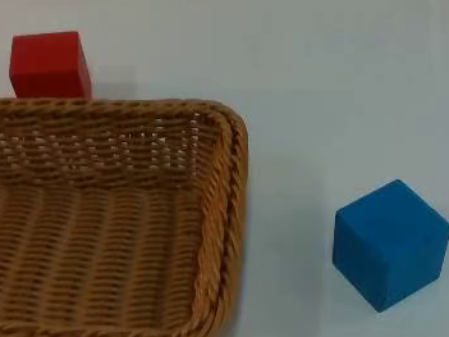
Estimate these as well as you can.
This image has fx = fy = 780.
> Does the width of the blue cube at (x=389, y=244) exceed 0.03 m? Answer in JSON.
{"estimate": true}
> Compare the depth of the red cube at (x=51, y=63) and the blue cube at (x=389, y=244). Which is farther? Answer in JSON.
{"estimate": "red cube"}
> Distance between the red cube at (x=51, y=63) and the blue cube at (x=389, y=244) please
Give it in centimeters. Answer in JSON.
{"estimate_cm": 28.9}
